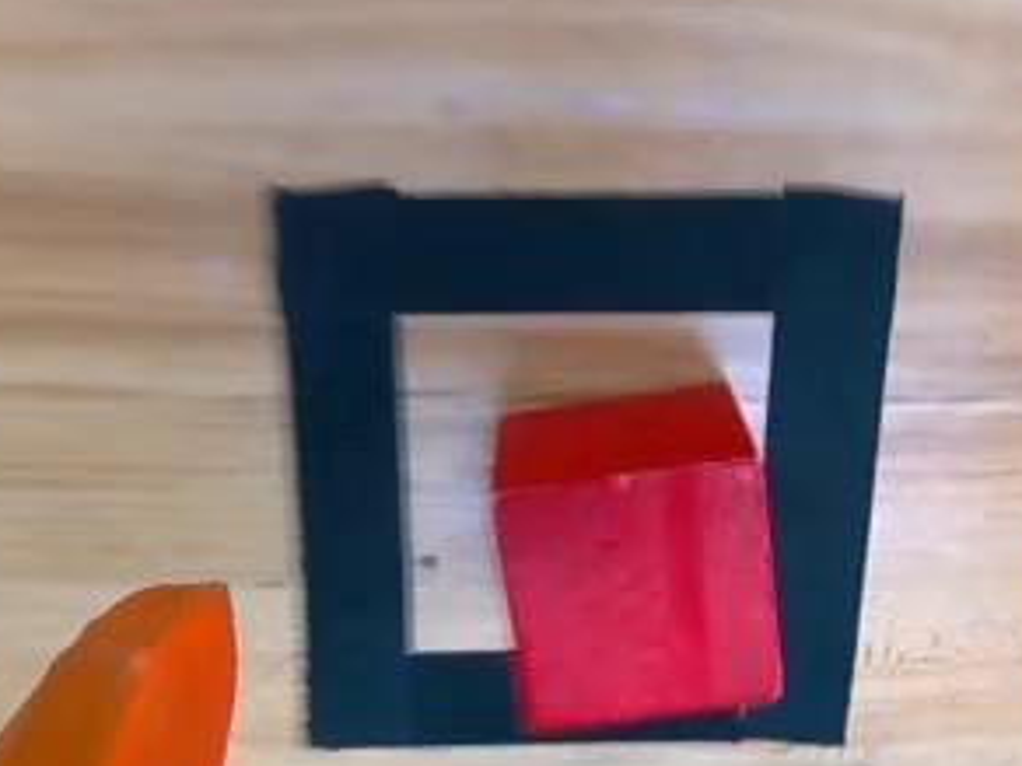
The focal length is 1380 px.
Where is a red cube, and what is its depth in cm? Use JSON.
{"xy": [628, 501], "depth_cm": 19.9}
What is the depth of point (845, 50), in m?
0.214
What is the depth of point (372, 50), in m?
0.214
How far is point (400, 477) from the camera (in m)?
0.240
